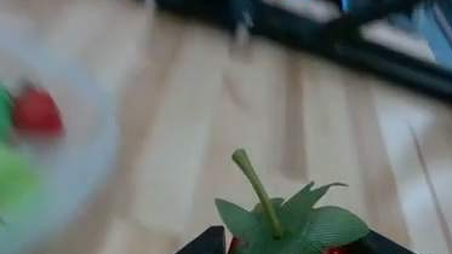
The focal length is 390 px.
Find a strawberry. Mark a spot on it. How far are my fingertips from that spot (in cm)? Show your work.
Where the fingertips would meet: pixel (282, 242), depth ≈ 11.0 cm
Strawberry: pixel (36, 110), depth ≈ 24.6 cm
Forward = object depth − fingertip depth = 24.6 − 11.0 = 13.6 cm
Right of the fingertips ≈ -14.2 cm
Down from the fingertips ≈ -5.9 cm
Total distance = √(forward² + right² + down²) = √(13.6² + (-14.2)² + (-5.9)²) = 20.5 cm
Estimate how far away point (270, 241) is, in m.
0.095
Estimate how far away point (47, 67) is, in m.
0.323
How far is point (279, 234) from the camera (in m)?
0.095
